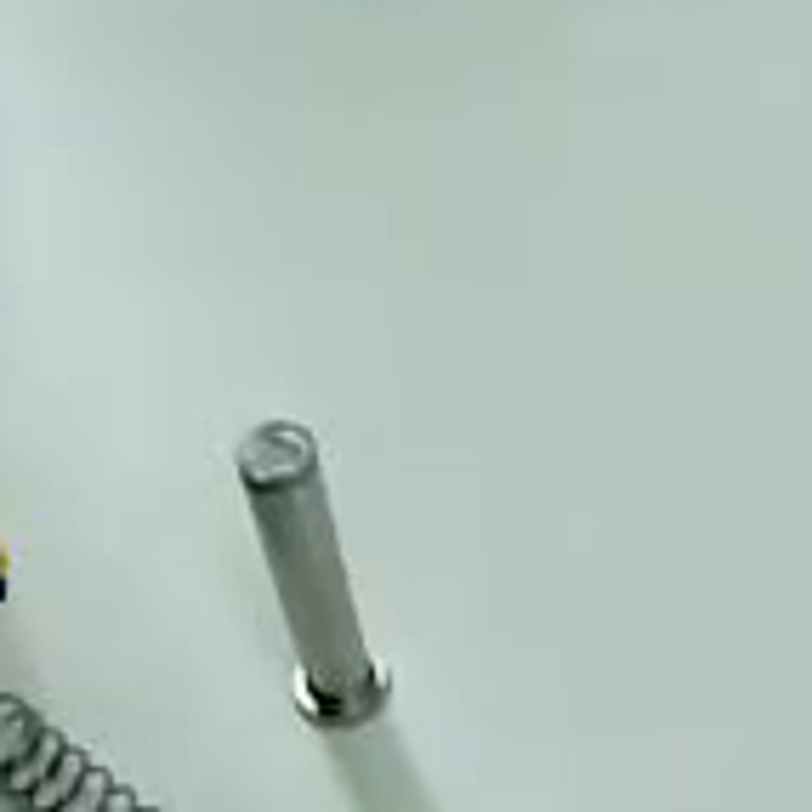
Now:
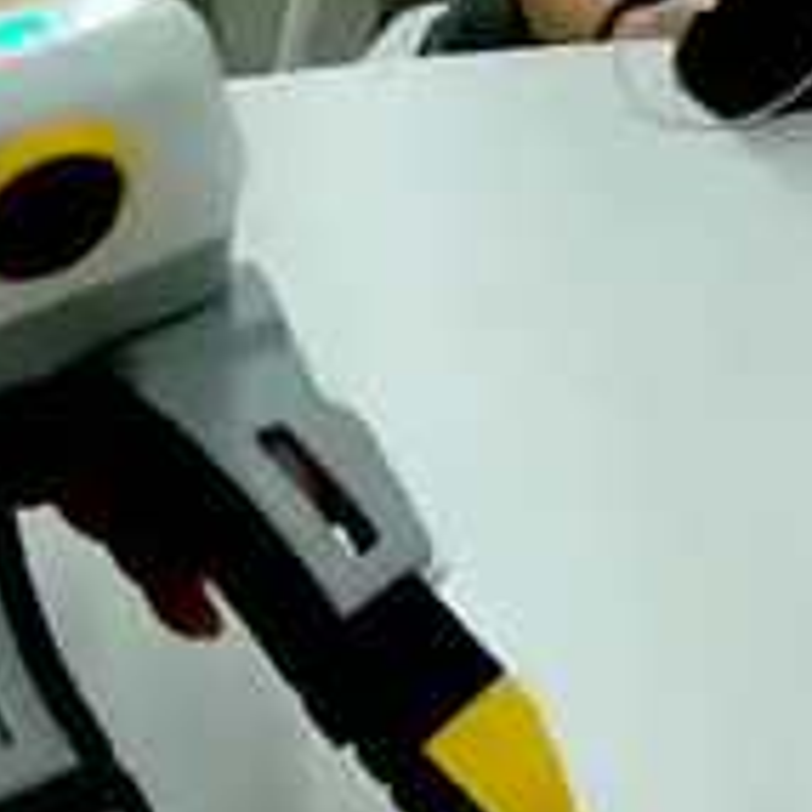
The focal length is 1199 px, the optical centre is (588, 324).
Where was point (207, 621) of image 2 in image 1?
out of view
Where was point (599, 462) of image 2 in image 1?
[54, 216]
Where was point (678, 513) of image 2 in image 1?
[132, 243]
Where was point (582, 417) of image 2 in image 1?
[41, 180]
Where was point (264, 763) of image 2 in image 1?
out of view
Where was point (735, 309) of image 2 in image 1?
[207, 52]
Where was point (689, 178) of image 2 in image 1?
out of view
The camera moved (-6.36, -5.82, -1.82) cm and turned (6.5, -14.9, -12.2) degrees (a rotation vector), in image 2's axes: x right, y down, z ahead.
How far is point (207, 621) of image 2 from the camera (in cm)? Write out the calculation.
Same point in image 1: out of view, so can't triangulate
Depth ≈ 23.1 cm
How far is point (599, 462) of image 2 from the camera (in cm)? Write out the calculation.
Same point in image 1: (54, 216)
Lens distortion: too large to triangulate
Depth ≈ 36.8 cm
